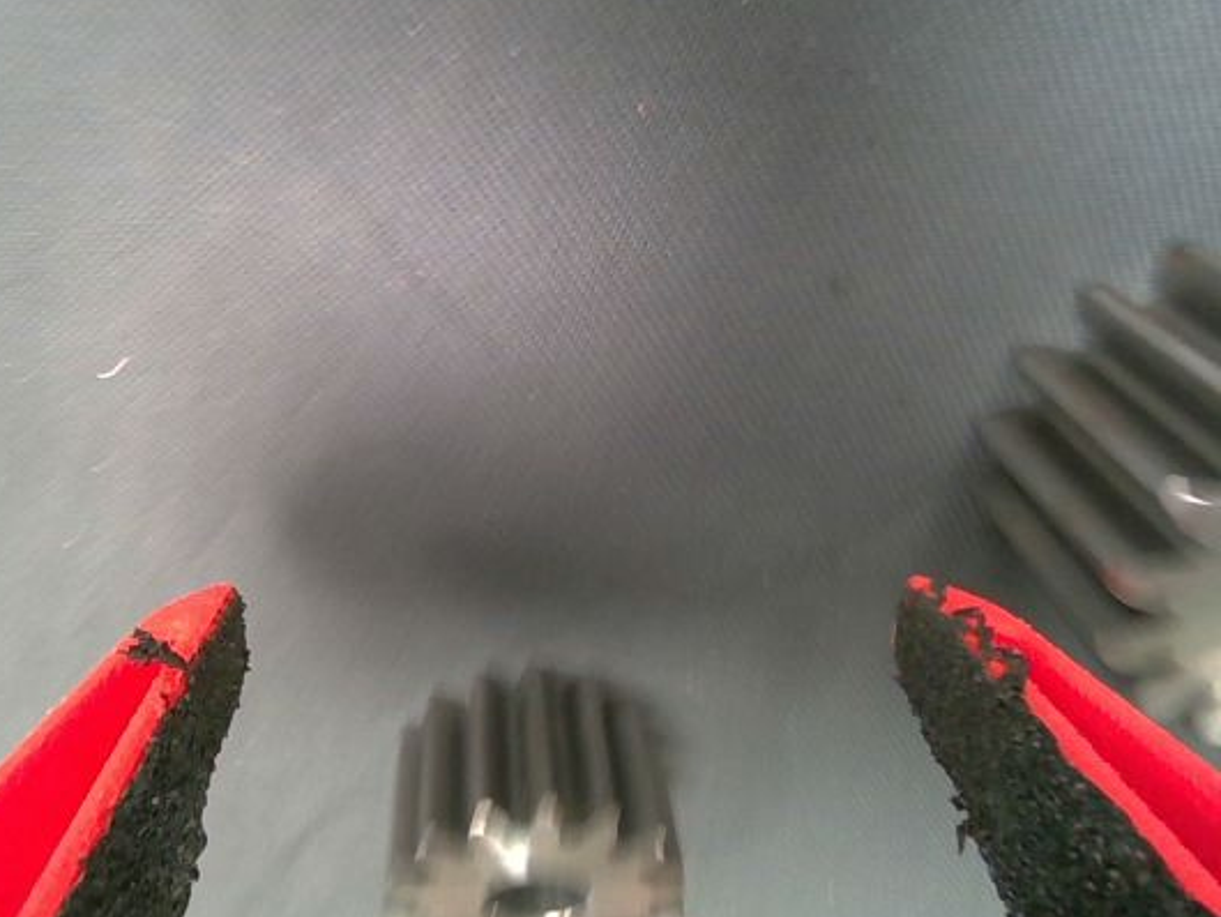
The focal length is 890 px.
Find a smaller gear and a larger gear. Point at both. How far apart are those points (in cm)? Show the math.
Smaller gear: at (533, 812), depth ~ 11.3 cm
Larger gear: at (1130, 501), depth ~ 9.3 cm
Gap in the image plane ~ 7.6 cm
Depth gap = 11.3 - 9.3 = 2.0 cm
Total distance = sqrt(gap in the image plane**2 + depth gap**2) = sqrt(7.6**2 + 2.0**2) = 7.9 cm
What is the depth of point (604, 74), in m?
0.09
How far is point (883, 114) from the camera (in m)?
0.09
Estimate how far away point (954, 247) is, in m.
0.10
